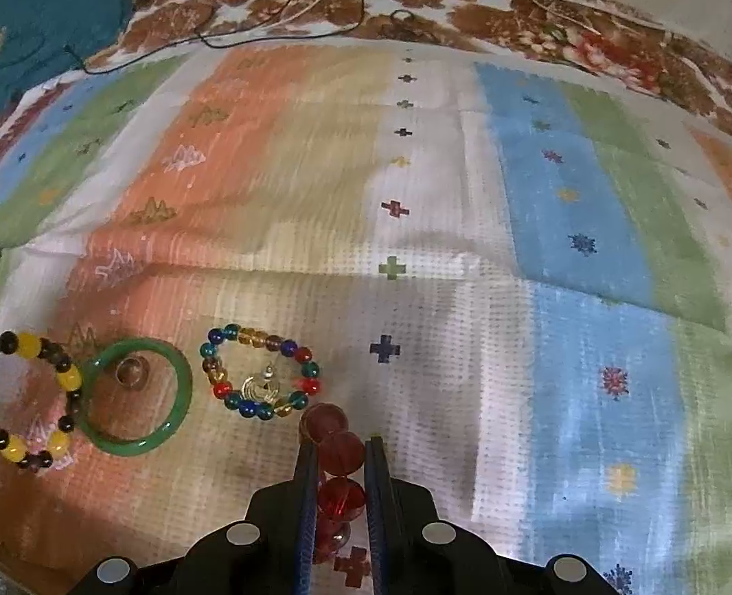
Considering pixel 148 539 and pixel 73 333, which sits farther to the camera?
pixel 73 333

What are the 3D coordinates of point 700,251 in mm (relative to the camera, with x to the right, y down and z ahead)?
(308, -55, 299)

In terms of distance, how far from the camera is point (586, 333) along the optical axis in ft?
0.770

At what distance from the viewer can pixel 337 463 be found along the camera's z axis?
11.7cm

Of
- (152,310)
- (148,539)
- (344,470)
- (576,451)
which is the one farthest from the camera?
(152,310)

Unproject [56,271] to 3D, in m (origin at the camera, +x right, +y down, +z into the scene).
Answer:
(-0.236, -0.029, 0.262)

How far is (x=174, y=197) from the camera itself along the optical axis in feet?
1.016

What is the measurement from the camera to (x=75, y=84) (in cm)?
50.7

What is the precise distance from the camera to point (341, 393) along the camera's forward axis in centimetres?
21.4

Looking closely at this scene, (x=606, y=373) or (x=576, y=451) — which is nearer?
(x=576, y=451)

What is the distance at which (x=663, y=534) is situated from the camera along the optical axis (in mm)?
164

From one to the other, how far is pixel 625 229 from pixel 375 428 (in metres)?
0.265

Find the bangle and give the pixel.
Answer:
(140, 396)

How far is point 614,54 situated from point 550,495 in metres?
0.725

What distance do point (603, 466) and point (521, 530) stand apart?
0.061 m

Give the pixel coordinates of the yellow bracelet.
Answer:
(27, 400)

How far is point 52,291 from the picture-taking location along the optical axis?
0.251m

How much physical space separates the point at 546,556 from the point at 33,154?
2.048 feet

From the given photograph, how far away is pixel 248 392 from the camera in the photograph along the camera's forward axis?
214 mm

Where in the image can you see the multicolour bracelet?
(263, 378)
